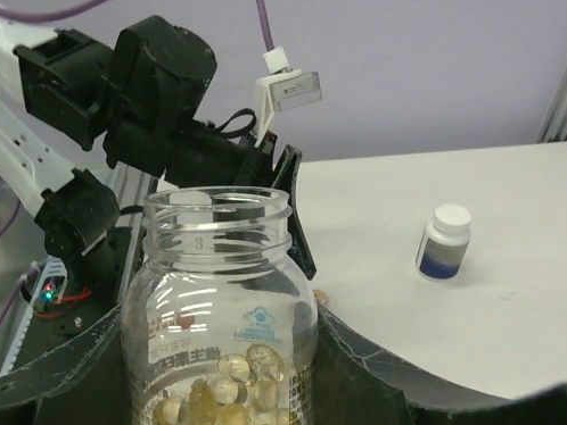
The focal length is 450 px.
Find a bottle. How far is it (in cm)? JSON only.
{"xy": [445, 241], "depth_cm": 50.2}
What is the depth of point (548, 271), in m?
0.539
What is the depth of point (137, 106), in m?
0.335
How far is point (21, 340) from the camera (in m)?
0.529
